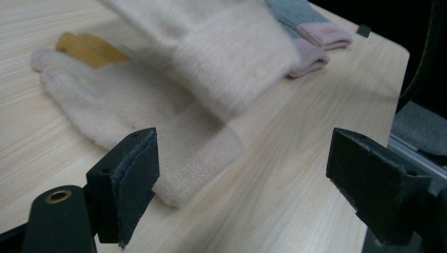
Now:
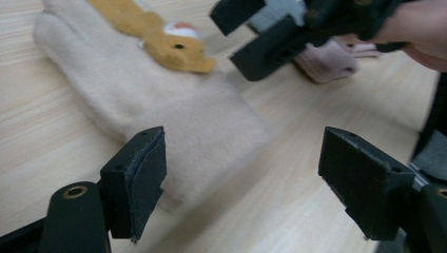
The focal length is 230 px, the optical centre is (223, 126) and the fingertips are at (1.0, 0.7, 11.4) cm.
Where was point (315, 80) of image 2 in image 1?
[292, 75]
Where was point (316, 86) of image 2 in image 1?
[294, 81]
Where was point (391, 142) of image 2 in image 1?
[372, 120]
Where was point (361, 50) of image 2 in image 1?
[329, 43]
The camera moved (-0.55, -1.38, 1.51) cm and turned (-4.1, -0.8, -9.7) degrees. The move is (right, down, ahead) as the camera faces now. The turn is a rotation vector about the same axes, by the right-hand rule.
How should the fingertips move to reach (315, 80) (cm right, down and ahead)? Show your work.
Same point in image 1: (292, 75)
Lens distortion: small
With the camera's turn undone = (292, 75) rotated by (4.1, 0.8, 9.7) degrees = (306, 70)
Shift in y = 70 - 80 = -10 px
Pixels from centre = 70 - 126 = -56 px
Depth = (focal length * move down - pixels from centre * move ahead) / shift = (230 * (-1.38) - (-56) * 1.51) / (-10) = (-317.4 - (-84.56)) / (-10) = -232.84 / (-10) = 23.3 cm
Right of the camera = (x - centre x) * depth / focal length = (315 - 223) * 23.3 / 230 = 9.3 cm
Down from the camera = (y - centre y) * depth / focal length = (80 - 126) * 23.3 / 230 = -4.7 cm
From the fingertips = (right, down, depth) - fingertips = (9.3, -4.7, 23.3) - (1.0, 0.7, 11.4) = (8.3, -5.4, 11.9) cm
Between the fingers? no
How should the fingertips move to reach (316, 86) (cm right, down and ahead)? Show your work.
Same point in image 1: (294, 81)
Lens distortion: small
With the camera's turn undone = (294, 81) rotated by (4.1, 0.8, 9.7) degrees = (307, 77)
Shift in x = 307 - 316 = -9 px, too small to triangulate
Estimated depth ≈ 24.4 cm
Right of the camera = (x - centre x) * depth / focal length = (316 - 223) * 24.4 / 230 = 9.9 cm
Down from the camera = (y - centre y) * depth / focal length = (86 - 126) * 24.4 / 230 = -4.2 cm
From the fingertips = (right, down, depth) - fingertips = (9.9, -4.2, 24.4) - (1.0, 0.7, 11.4) = (8.9, -4.9, 13.0) cm
Between the fingers? no
